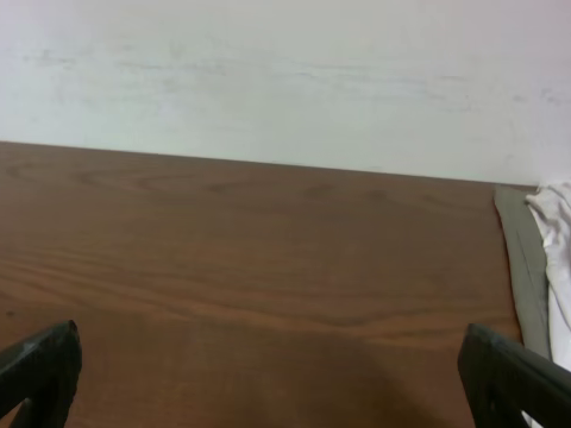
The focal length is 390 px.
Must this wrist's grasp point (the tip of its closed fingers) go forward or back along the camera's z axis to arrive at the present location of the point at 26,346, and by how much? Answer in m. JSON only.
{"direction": "back", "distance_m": 0.021}

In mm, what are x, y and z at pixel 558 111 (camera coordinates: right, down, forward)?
(366, -138, 528)

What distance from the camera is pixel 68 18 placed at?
0.531 m

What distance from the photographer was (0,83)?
59.2 centimetres

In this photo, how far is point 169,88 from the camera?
56.8cm

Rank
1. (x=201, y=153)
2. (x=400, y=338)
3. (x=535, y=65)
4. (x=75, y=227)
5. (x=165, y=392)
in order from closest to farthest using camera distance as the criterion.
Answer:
(x=165, y=392) < (x=400, y=338) < (x=75, y=227) < (x=535, y=65) < (x=201, y=153)

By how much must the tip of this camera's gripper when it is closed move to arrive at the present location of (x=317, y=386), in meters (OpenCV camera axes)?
(0.027, 0.090, 0.183)

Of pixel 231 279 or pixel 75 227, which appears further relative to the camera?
pixel 75 227

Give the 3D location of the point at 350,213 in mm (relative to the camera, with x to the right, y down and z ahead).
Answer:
(82, -1, 498)

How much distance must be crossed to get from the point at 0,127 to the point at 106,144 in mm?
192

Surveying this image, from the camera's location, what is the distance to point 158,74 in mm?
557

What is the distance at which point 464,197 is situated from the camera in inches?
21.95

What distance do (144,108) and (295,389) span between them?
1.581 ft

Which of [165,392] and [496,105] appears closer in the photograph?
[165,392]

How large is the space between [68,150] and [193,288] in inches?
16.43

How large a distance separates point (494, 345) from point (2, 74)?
29.22 inches

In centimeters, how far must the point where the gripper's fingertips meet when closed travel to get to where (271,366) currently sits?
21.0

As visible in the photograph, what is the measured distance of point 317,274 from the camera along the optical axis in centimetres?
38.8

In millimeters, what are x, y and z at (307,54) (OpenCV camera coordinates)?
(29, -216, 521)

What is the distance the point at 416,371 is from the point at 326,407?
0.260 ft

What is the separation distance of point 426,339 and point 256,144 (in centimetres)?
38.3

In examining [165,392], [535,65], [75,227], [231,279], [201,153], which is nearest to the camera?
[165,392]

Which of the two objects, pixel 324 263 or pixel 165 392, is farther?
pixel 324 263

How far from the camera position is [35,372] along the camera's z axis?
7.5 centimetres

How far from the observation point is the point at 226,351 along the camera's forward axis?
298 mm

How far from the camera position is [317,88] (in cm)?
54.5

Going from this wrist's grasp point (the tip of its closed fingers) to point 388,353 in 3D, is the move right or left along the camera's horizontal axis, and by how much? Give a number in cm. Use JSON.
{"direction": "right", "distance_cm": 8.6}
